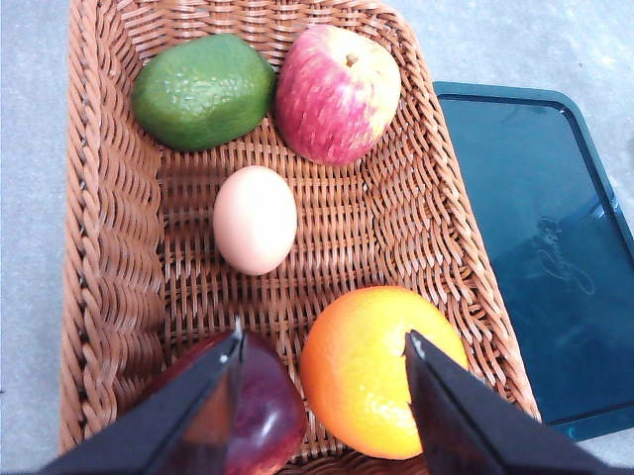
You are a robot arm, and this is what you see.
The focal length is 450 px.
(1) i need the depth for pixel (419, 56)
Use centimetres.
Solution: approx. 28.7 cm
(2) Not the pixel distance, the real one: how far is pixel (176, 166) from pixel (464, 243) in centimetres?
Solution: approx. 16.9 cm
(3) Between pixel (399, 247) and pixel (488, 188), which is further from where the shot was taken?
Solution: pixel (488, 188)
